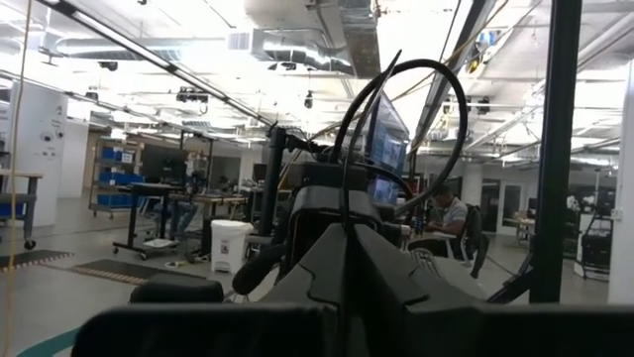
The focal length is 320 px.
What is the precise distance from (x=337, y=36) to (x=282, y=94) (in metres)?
1.757

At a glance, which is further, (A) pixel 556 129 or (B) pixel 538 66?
(B) pixel 538 66

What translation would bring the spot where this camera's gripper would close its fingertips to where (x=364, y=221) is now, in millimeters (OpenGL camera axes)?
(13, -2, -57)

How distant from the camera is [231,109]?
552.1 centimetres

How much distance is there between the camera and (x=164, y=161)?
13.972 ft

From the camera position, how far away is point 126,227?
5.229 metres

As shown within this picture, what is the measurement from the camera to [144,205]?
4694mm

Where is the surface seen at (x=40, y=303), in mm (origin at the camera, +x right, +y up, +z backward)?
(-2272, -993, -2578)

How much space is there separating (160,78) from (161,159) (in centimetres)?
186.6

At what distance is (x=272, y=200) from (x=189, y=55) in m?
3.542

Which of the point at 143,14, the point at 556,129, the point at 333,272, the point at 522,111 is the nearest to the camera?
the point at 333,272

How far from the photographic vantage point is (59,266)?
11.107ft

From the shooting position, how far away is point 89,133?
5.433m

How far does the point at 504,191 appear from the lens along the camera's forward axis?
5054mm

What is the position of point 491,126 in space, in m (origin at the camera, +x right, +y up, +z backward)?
(2.754, 0.882, -5.106)

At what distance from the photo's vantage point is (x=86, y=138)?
5.402 metres

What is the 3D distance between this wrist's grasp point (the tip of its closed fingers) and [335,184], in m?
0.123

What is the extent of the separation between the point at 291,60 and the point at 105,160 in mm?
3624

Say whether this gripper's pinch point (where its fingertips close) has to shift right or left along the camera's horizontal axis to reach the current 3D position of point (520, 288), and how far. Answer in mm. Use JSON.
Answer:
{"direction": "right", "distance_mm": 341}

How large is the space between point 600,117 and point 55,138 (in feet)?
26.383

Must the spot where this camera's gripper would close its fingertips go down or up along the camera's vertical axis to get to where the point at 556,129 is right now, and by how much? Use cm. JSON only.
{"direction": "up", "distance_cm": 10.8}

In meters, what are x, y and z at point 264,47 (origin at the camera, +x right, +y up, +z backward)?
(-0.665, 1.627, -3.873)

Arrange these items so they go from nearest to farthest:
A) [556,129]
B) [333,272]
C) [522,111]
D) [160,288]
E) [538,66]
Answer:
[333,272], [160,288], [556,129], [538,66], [522,111]

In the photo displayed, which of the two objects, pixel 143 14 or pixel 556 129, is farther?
pixel 143 14

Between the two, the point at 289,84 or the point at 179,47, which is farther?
the point at 289,84

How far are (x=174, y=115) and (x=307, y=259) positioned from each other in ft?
19.798

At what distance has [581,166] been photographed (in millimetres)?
4823
